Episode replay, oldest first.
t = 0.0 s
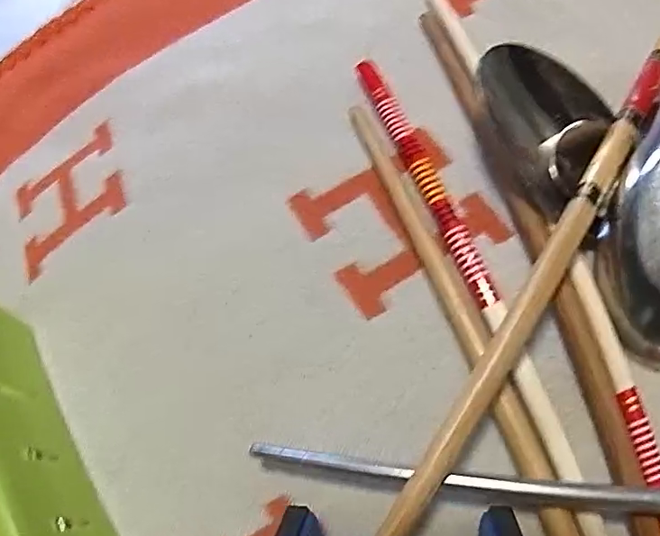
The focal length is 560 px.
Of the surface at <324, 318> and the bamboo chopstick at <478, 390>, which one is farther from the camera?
The surface at <324, 318>
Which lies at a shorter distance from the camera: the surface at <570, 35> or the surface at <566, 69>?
The surface at <566, 69>
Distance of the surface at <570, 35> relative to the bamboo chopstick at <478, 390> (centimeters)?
12.8 cm
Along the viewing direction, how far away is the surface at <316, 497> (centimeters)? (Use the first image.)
12.8 cm
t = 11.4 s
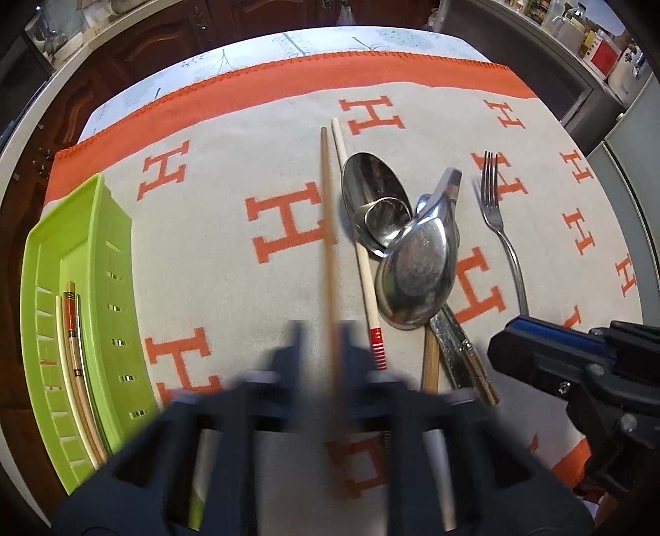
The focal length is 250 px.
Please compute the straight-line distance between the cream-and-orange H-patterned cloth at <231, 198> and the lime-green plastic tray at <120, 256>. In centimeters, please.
8.7 cm
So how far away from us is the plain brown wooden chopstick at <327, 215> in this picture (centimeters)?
14.9 cm
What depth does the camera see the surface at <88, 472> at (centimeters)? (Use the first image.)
14.5 cm
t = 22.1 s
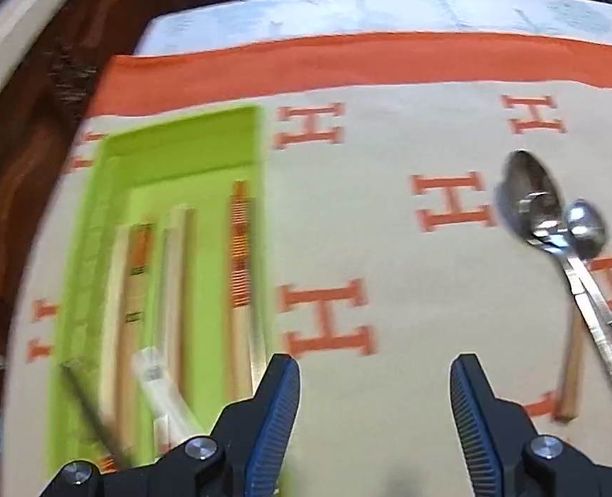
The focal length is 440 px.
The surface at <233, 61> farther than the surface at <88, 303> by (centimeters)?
14.0 cm
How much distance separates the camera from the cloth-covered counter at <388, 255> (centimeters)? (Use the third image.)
24.8 cm
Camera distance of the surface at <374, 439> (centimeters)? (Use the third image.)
19.6 cm
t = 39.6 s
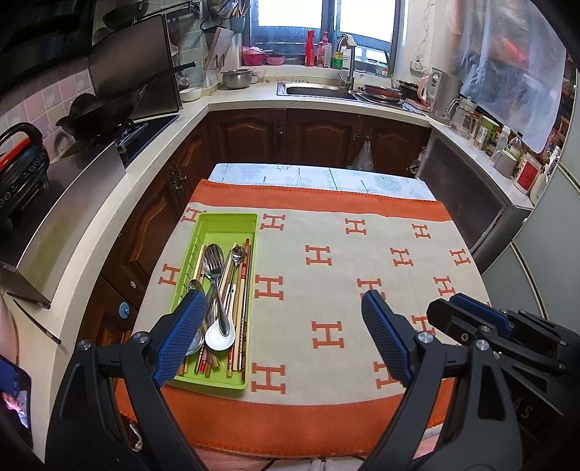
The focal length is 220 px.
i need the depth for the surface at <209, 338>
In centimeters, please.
26.2 cm
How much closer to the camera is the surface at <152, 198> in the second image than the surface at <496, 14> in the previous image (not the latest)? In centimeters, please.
23.5 cm
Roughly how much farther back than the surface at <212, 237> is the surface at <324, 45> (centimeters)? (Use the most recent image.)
63.4 cm
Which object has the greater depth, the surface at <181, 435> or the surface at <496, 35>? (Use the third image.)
The surface at <496, 35>
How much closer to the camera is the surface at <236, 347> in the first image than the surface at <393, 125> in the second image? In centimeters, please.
2.8 cm
